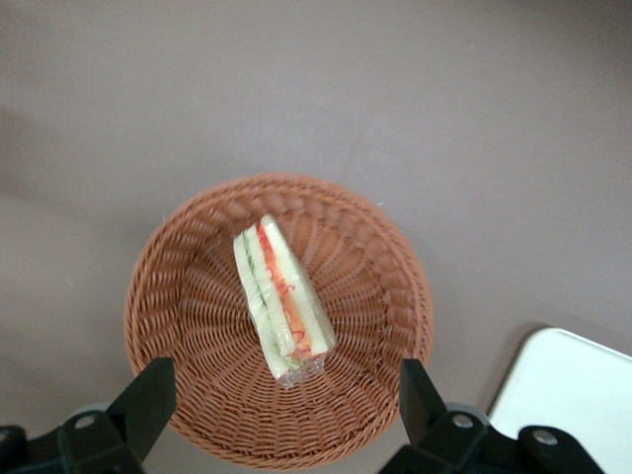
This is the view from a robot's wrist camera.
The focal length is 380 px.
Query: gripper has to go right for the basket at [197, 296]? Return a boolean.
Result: False
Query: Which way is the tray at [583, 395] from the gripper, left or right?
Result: right
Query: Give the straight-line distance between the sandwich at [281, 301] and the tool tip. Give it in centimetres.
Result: 14.7
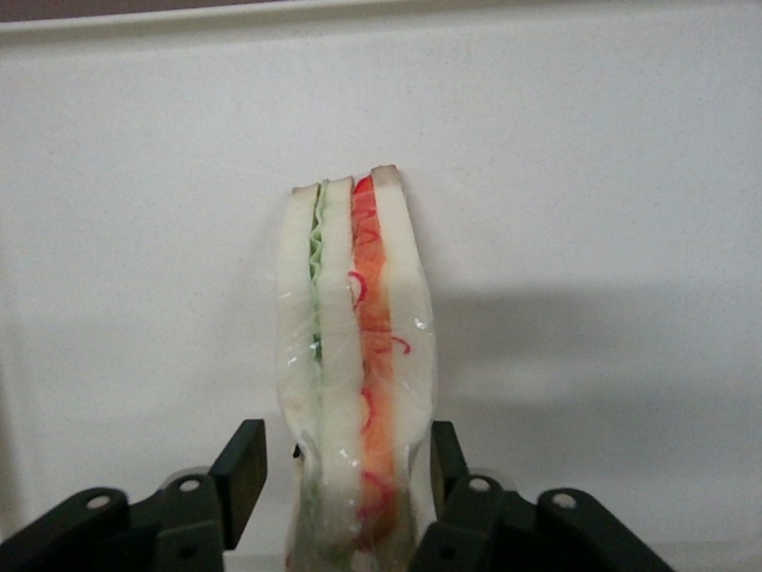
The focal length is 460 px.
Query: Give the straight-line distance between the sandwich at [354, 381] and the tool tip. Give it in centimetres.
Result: 4.1
